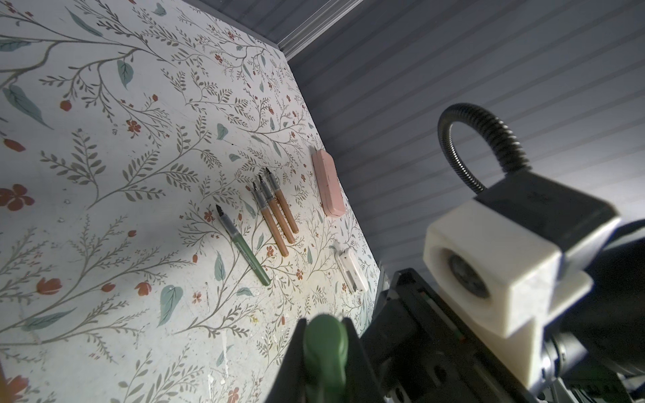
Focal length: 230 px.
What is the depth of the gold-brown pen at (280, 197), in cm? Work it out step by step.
True span ≈ 12.0 cm
Endpoints: (267, 168), (297, 233)
Apparent span = √((297 - 267)² + (233 - 168)²) = 72 px
Distance = focal length · true span / apparent span = 230 · 12.0 / 72 = 38.3 cm
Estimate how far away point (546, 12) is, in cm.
49.8
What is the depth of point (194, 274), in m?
0.235
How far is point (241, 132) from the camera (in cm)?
37.5
